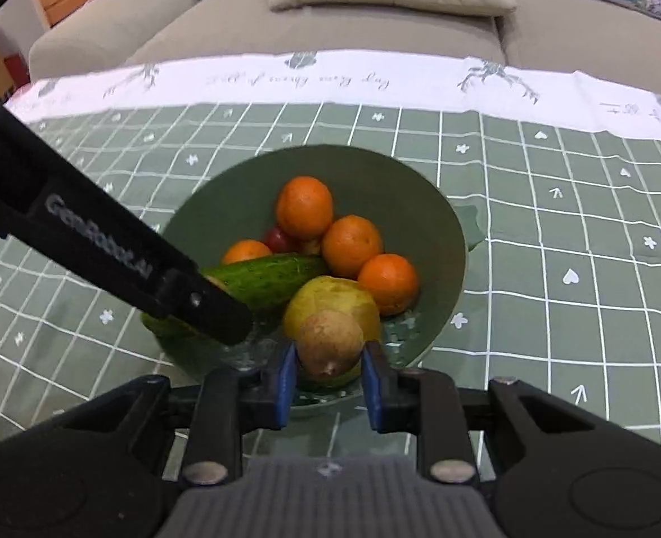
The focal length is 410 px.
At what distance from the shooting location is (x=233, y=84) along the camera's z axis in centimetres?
54.2

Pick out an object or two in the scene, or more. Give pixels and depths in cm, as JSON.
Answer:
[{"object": "beige sofa", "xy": [392, 18], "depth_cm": 61.7}]

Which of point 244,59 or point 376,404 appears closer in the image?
point 376,404

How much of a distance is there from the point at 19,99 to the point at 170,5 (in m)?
0.438

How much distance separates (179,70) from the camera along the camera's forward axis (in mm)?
602

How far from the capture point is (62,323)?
32.9 centimetres

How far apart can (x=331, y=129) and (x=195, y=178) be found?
0.511 feet

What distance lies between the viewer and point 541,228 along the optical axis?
335 millimetres

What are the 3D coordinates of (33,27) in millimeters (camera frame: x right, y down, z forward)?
(-1696, -1347, 1654)

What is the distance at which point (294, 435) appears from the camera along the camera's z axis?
259mm

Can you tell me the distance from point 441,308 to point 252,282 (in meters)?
0.113

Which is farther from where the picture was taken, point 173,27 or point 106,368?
point 173,27

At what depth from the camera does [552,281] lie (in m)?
0.302

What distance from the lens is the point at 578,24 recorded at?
58.6 centimetres

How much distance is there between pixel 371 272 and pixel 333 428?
106mm

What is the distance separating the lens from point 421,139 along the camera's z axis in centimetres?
42.2

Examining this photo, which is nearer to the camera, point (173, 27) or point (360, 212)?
point (360, 212)

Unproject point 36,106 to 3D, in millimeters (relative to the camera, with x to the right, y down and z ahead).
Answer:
(-582, -314, 641)
